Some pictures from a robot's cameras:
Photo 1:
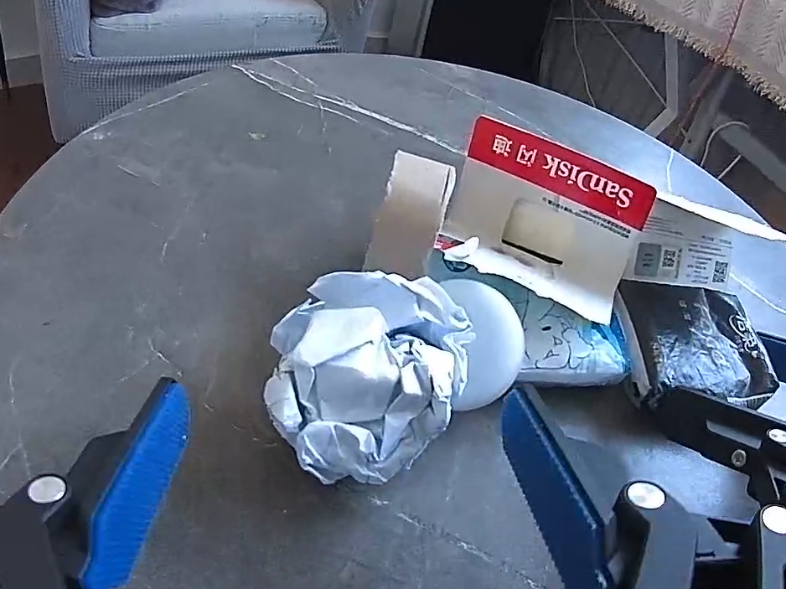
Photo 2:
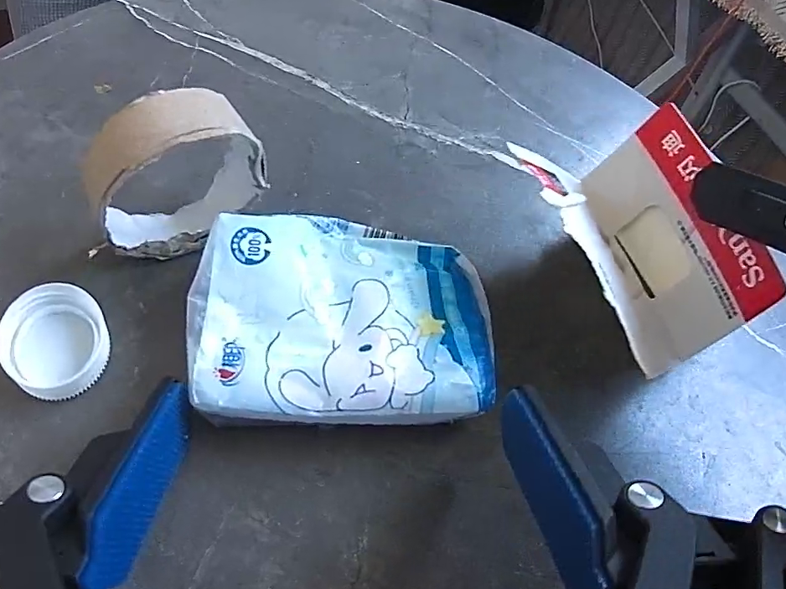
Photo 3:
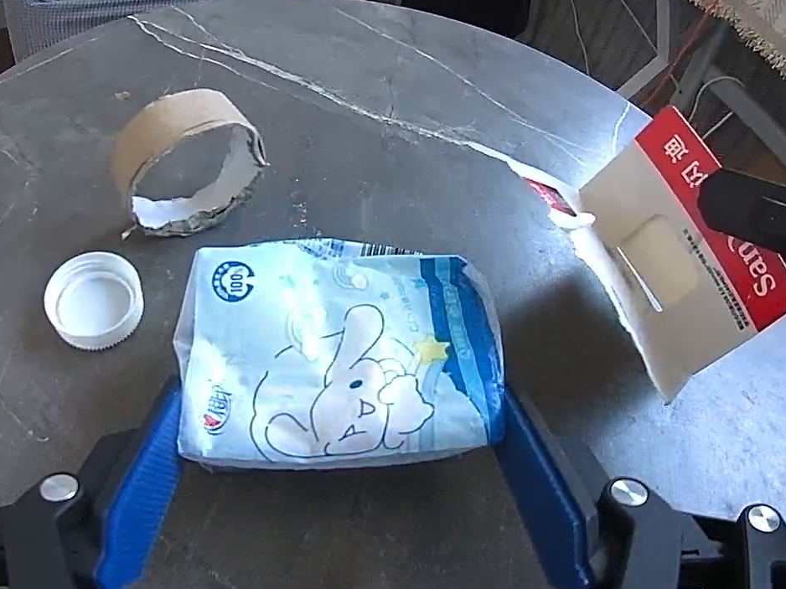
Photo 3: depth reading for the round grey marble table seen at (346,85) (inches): 10.1
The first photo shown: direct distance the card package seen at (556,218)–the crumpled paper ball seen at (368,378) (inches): 4.5
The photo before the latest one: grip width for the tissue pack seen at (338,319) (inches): 3.0
